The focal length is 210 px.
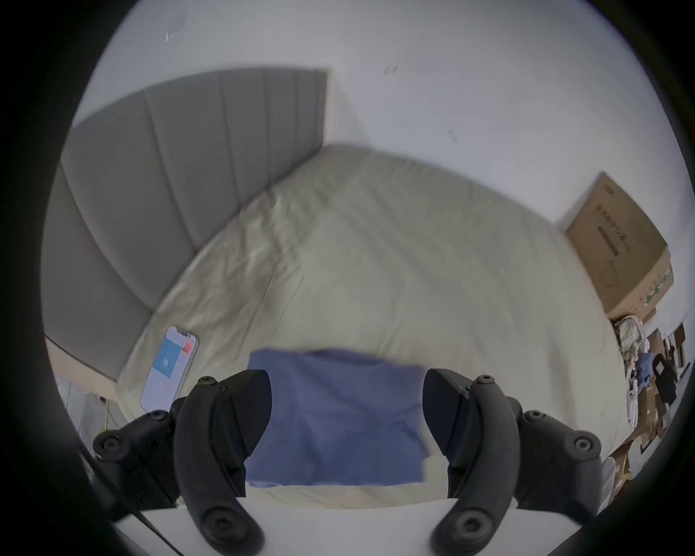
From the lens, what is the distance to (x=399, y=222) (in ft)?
1.57

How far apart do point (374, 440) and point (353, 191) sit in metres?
0.57

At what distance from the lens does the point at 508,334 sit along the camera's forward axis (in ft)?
1.06

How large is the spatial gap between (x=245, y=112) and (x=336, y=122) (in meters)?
0.62

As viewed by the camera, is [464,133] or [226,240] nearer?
[226,240]

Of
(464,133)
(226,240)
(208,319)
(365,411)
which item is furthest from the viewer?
(464,133)

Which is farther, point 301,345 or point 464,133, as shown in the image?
point 464,133

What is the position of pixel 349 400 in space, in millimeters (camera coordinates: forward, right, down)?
(242, 2, 162)

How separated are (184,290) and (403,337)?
0.40m

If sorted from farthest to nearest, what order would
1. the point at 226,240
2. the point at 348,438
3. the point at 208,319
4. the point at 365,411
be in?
the point at 226,240 > the point at 208,319 > the point at 365,411 > the point at 348,438

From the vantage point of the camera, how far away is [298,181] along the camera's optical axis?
1.841 ft

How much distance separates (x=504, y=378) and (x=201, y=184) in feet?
2.25

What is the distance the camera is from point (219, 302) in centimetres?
30.6

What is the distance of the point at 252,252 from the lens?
14.79 inches

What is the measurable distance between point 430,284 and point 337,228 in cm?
22.6

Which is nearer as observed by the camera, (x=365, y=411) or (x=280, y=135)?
(x=365, y=411)

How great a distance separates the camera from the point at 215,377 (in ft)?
0.77

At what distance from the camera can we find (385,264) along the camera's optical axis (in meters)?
0.39

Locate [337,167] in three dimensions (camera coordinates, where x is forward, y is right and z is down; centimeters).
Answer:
(64.3, -3.7, -38.4)

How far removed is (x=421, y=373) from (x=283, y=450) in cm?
22.2

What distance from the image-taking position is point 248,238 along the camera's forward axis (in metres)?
0.40

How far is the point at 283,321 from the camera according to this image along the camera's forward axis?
30.3 centimetres

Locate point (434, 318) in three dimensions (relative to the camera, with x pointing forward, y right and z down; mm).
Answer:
(332, 151, 69)
